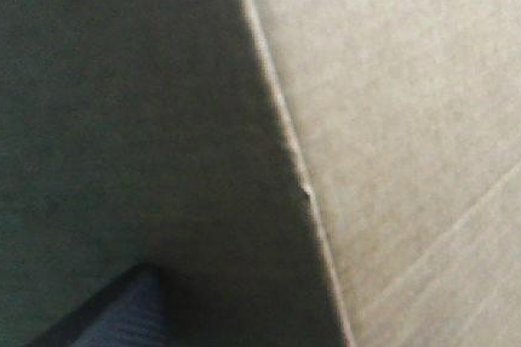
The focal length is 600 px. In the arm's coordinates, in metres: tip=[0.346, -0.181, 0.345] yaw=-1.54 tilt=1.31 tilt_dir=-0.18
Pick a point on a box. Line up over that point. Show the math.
Box: at (391, 125)
Going straight down, the gripper lands at: (356, 301)
Offset right in the picture: about -0.009 m (measured parallel to the ground, though from here the point appears right of the landing spot)
Offset up in the picture: about 0.024 m
Picture right, in the arm's axes = (cos(yaw), sin(yaw)) = (cos(-1.54), sin(-1.54)) = (0.031, -1.000)
Picture up, in the arm's axes = (-sin(yaw), cos(yaw)) = (1.000, 0.031)
Move = offset right * picture right + offset up * picture up = -0.009 * (0.031, -1.000) + 0.024 * (1.000, 0.031) = (0.024, 0.010) m
Target = tip + move = (0.346, -0.181) + (0.024, 0.010) = (0.370, -0.171) m
Distance to move = sqrt(0.024^2 + 0.010^2) = 0.026 m
Lined up already (within 0.02 m)? 0.026 >= 0.02, so no
